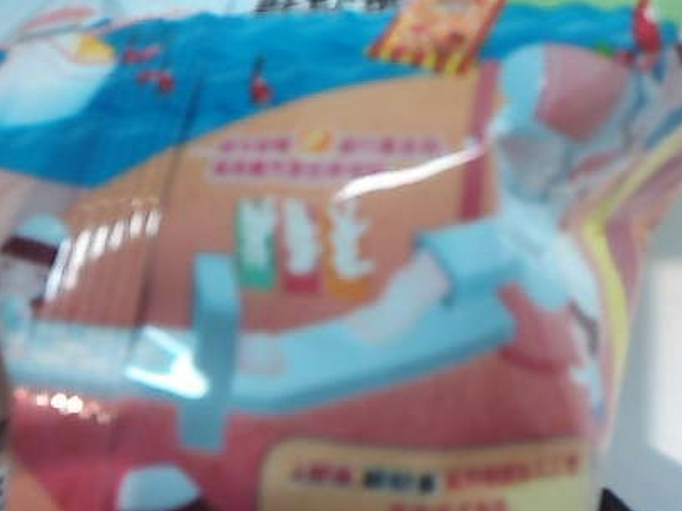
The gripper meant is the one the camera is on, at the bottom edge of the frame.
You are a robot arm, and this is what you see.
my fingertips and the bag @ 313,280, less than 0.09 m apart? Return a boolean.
True
